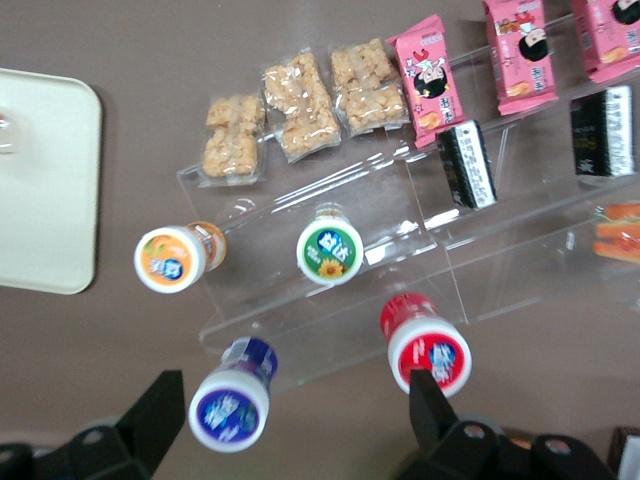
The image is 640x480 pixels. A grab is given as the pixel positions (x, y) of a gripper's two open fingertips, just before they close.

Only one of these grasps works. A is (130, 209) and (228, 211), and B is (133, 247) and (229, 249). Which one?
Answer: B

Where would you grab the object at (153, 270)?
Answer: [[161, 216], [200, 291]]

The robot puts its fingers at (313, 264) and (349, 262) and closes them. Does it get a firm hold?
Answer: No

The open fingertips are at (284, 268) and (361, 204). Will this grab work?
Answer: Yes

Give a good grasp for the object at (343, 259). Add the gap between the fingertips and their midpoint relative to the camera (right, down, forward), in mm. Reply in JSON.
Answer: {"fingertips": [[289, 244], [372, 249]], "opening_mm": 74, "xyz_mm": [6, 6, 343]}

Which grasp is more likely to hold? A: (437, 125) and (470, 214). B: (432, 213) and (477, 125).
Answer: A

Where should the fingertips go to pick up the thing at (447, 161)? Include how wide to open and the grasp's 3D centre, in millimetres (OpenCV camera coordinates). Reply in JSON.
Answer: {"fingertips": [[430, 202], [493, 125]], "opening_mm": 89, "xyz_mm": [127, -70, 355]}

